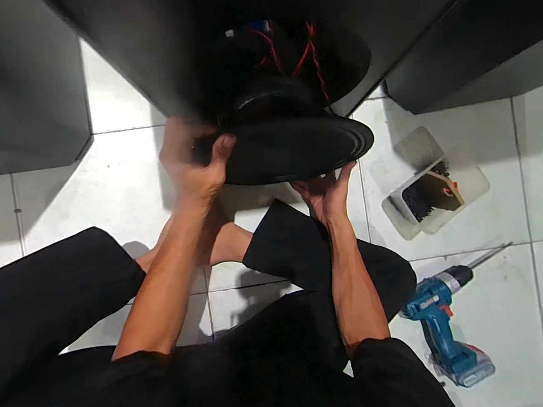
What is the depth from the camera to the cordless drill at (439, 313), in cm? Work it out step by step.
Edges: (471, 262), (470, 387)
Real size parallel to the image plane ≈ 28.4 cm
Size in pixels = √((471 - 470)² + (387 - 262)²) = 125 px
Focal length ≈ 240 px
Distance = focal length · real size / size in pixels = 240 · 28.4 / 125 = 54.5 cm
